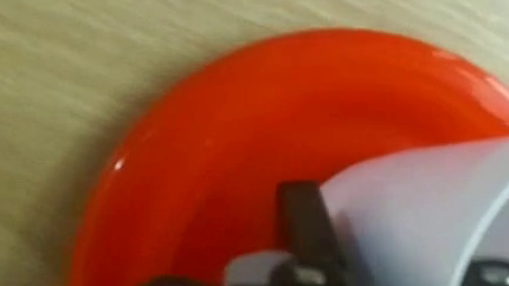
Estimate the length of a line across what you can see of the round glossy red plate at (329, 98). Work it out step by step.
True size ~ 10.1 cm
Opposite edges: (78, 238), (460, 57)
Size in pixels = sqrt((460 - 78)**2 + (238 - 57)**2) = 423 px
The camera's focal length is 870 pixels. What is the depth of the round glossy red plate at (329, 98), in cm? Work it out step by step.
Depth = focal length * true size / size in pixels = 870 * 10.1 / 423 = 20.8 cm
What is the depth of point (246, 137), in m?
0.199
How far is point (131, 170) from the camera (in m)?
0.192
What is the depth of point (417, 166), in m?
0.173
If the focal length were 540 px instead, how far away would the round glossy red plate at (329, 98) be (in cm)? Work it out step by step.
Depth = focal length * true size / size in pixels = 540 * 10.1 / 423 = 12.9 cm
